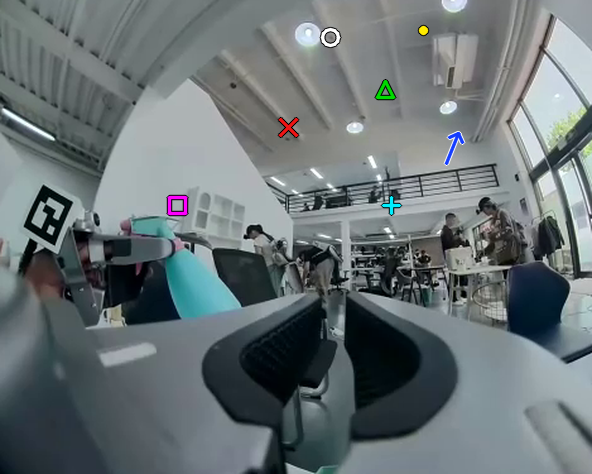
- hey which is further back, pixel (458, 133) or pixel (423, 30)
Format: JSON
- {"result": "pixel (458, 133)"}
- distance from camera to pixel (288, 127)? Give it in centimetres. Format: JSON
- {"result_cm": 588}
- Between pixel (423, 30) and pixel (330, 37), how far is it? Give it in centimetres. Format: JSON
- {"result_cm": 217}
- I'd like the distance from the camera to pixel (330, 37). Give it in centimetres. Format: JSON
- {"result_cm": 270}
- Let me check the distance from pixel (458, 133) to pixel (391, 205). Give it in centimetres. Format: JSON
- {"result_cm": 329}
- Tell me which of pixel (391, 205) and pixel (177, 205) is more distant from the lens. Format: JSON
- {"result": "pixel (391, 205)"}
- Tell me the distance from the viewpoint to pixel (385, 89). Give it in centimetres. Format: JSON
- {"result_cm": 397}
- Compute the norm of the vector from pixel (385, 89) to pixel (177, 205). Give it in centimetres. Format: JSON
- {"result_cm": 576}
